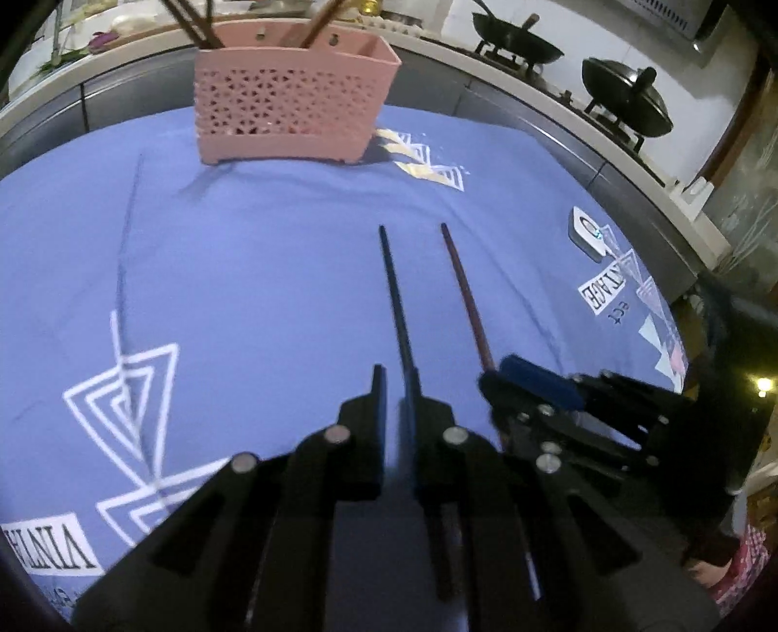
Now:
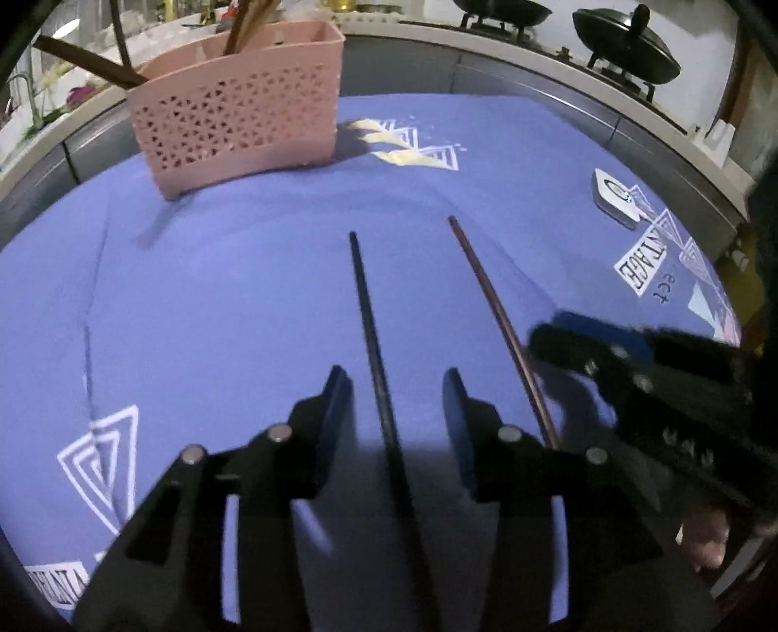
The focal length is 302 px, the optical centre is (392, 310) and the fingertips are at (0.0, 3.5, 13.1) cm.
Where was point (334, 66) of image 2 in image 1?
[386, 83]
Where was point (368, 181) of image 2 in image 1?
[394, 187]
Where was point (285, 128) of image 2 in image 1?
[331, 125]
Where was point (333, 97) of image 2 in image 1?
[377, 109]
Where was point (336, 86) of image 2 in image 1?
[382, 100]
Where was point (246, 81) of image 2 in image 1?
[312, 76]
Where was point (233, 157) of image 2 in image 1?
[279, 139]
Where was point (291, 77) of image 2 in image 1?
[349, 83]
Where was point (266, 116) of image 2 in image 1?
[318, 111]
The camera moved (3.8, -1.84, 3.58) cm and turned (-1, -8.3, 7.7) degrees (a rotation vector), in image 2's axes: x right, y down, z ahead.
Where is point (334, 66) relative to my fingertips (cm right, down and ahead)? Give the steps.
Match in image 1: (386, 83)
Lens distortion: too large to triangulate
Estimated depth ≈ 15.0 cm
Right of the camera ≈ -3.9 cm
Down from the camera ≈ -16.4 cm
From the fingertips = (right, down, depth) − fingertips = (-3.9, -16.4, 15.0) − (0.0, 3.5, 13.1) = (-3.9, -19.9, 1.9) cm
Between the fingers? no
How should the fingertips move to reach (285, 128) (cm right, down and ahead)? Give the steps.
Match in image 1: (331, 125)
Lens distortion: too large to triangulate
Estimated depth ≈ 17.9 cm
Right of the camera ≈ -7.8 cm
Down from the camera ≈ -13.2 cm
From the fingertips = (right, down, depth) − fingertips = (-7.8, -13.2, 17.9) − (0.0, 3.5, 13.1) = (-7.8, -16.7, 4.8) cm
Between the fingers? no
